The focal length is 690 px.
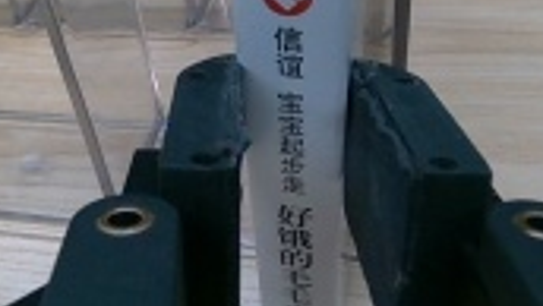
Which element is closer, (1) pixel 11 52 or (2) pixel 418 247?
(2) pixel 418 247

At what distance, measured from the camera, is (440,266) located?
0.261 ft

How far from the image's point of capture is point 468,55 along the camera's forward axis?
0.843ft

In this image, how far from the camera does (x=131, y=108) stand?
0.672 ft

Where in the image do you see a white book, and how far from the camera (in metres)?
(295,48), 0.092 metres

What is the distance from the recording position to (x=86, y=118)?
17.4 cm

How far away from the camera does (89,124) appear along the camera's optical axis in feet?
0.58

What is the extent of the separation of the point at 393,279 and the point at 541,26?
0.21 m

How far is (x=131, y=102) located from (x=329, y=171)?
11.2 cm

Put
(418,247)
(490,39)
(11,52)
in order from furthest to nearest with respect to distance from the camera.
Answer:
(11,52) > (490,39) > (418,247)

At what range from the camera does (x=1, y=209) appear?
22.6cm

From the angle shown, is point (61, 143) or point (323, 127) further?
point (61, 143)

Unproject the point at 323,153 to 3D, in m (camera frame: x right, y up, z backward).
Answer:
(0.008, 0.000, -0.104)

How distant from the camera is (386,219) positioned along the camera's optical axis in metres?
0.08

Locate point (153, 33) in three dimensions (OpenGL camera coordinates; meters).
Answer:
(-0.049, 0.050, -0.282)

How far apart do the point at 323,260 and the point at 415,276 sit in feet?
0.16

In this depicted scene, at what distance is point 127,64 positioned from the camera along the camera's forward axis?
0.20 m
